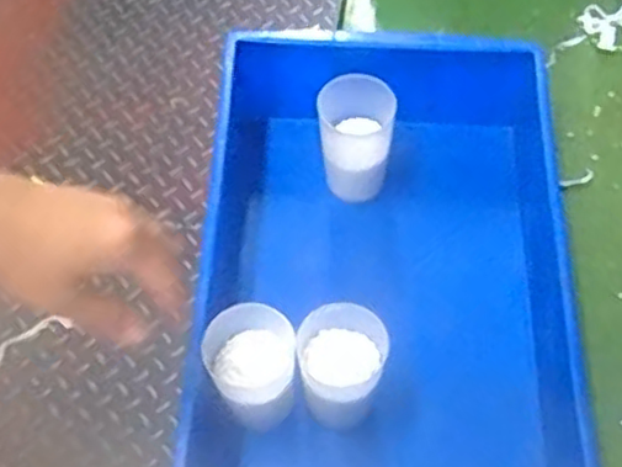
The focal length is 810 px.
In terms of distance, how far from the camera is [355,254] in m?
0.706

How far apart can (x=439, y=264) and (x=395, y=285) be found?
0.135 feet

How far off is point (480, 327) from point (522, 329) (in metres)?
0.035

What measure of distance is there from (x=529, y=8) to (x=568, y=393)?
0.461 m

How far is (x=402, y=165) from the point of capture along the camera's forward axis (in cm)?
72.4

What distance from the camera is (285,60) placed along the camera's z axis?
739 millimetres

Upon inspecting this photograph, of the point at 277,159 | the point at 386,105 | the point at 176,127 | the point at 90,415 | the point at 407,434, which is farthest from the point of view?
the point at 176,127

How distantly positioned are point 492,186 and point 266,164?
20.3 cm

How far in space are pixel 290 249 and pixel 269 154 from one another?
9.5 centimetres

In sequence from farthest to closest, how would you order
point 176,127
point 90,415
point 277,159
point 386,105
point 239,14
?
point 239,14, point 176,127, point 90,415, point 277,159, point 386,105

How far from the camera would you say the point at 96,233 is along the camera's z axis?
16.28 inches

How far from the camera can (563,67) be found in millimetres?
804

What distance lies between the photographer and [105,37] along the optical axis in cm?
144.7

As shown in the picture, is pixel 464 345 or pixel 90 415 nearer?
pixel 464 345

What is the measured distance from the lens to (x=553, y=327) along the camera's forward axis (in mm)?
586

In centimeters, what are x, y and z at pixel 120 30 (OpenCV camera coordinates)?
(-32.5, -34.7, 145.3)

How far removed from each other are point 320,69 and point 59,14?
0.913 metres

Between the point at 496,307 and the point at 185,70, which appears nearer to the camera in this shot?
the point at 496,307

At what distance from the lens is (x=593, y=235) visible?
2.357ft

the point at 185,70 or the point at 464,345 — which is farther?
the point at 185,70

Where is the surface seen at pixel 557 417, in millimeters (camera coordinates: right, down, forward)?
(170, 127, 540)

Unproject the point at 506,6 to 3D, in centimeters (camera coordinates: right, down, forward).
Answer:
(20.5, -23.6, 84.7)

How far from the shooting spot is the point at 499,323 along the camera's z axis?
64.2cm
